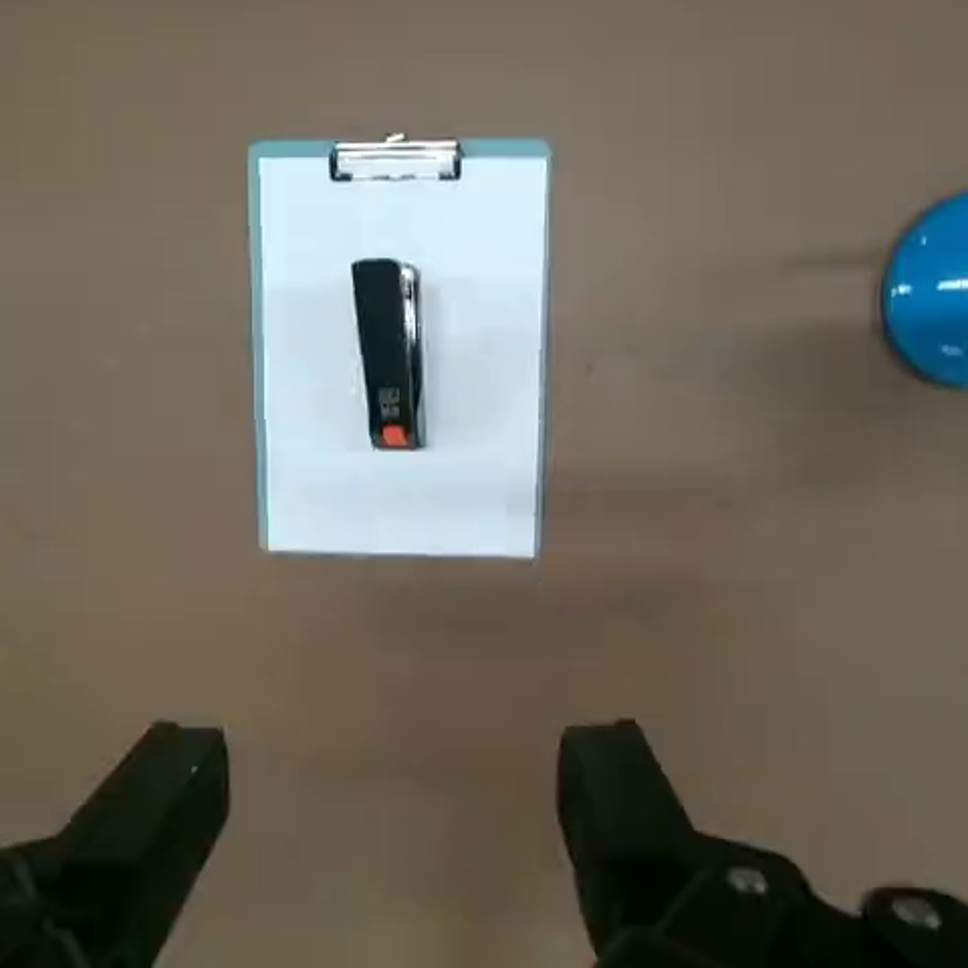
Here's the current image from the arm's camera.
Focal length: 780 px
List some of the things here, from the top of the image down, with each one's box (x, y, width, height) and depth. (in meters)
- clipboard with white paper: [248, 137, 303, 422]; 0.567 m
- black stapler: [351, 258, 73, 192]; 0.511 m

